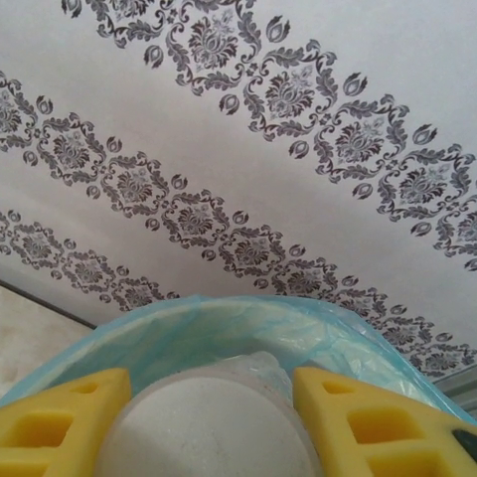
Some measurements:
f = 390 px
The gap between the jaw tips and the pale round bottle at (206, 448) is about 2.3 centimetres.
